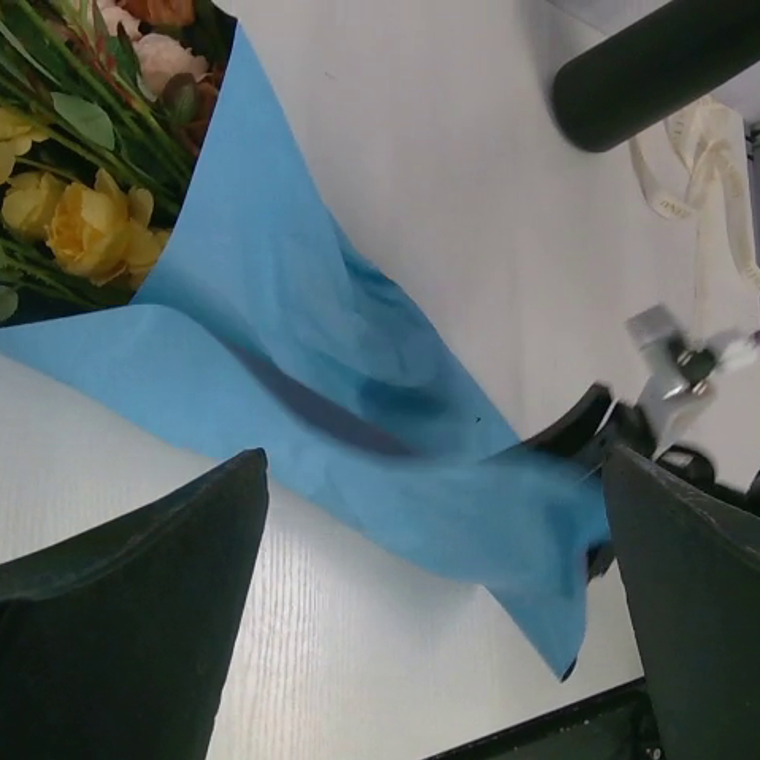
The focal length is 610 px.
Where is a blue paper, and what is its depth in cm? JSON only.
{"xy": [262, 313], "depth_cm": 33.3}
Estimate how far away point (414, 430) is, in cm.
41.6
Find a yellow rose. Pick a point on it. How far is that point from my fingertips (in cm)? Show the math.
Where the fingertips would meet: at (440, 452), depth ≈ 14.9 cm
Yellow rose: at (32, 197), depth ≈ 30.2 cm
Ahead = object depth - fingertip depth = 30.2 - 14.9 = 15.3 cm
Right of the fingertips ≈ -21.0 cm
Down from the fingertips ≈ -11.1 cm
Total distance = √(ahead² + right² + down²) = √(15.3² + (-21.0)² + (-11.1)²) = 28.3 cm
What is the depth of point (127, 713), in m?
0.08
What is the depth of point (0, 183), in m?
0.28
